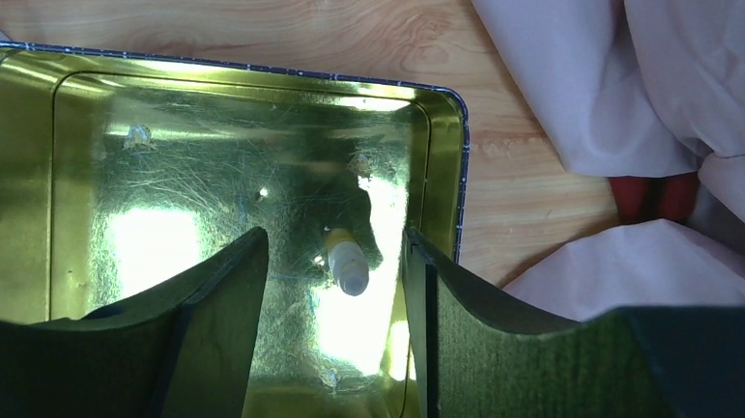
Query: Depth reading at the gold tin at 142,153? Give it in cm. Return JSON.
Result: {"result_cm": 18.6}
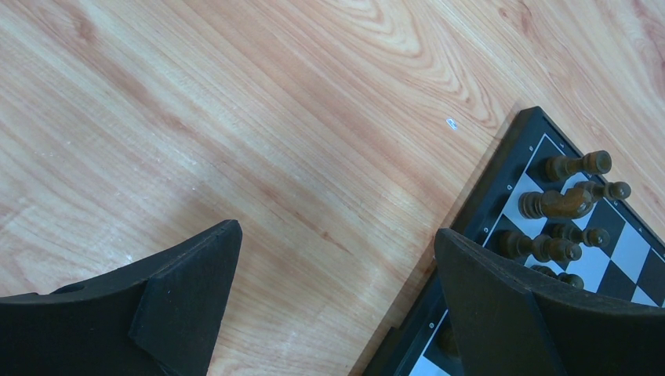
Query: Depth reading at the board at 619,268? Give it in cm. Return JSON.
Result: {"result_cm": 23.3}
